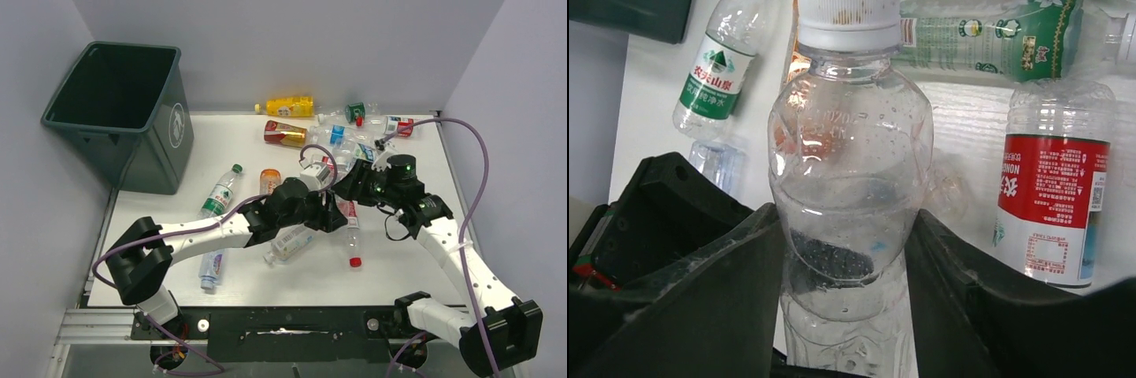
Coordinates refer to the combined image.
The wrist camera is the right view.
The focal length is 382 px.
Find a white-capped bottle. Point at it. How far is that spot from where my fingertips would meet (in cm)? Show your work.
Where the fingertips would meet: at (845, 210), depth ≈ 14.9 cm
White-capped bottle: at (848, 131), depth ≈ 10.7 cm
Ahead = object depth - fingertip depth = 10.7 - 14.9 = -4.2 cm
Right of the fingertips ≈ 0.1 cm
Down from the fingertips ≈ -2.8 cm
Straight-line distance = √(ahead² + right² + down²) = √((-4.2)² + 0.1² + (-2.8)²) = 5.0 cm
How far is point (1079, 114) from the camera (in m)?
0.230
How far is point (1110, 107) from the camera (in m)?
0.235
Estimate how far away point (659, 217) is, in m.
0.175
